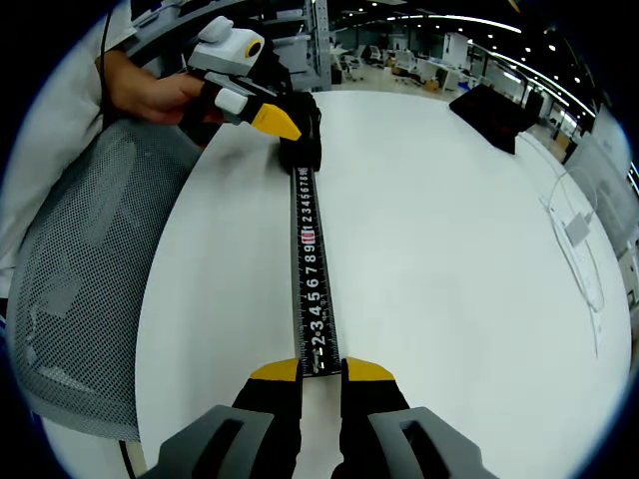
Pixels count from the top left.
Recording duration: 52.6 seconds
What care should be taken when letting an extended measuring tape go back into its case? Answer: Retract it slowly, fingers clear
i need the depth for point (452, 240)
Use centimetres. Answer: The depth is 17.1 centimeters.
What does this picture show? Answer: A gripper with yellow tips is at the end of a black tape measure stretched across a white table, while a person holds another yellow-tipped device near the far end.
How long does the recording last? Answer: 52.6 seconds
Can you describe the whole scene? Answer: A black tape measure with white numbers is pulled out along a white table, with a yellow-tipped gripper at its near end and a person's hand holding a similar device near the other end. A grey mesh chair is on the left, and a white power strip with cables is on the right. Behind the table is a large office with desks, chairs and ceiling lights.
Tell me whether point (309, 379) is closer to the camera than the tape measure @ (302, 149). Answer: Yes.
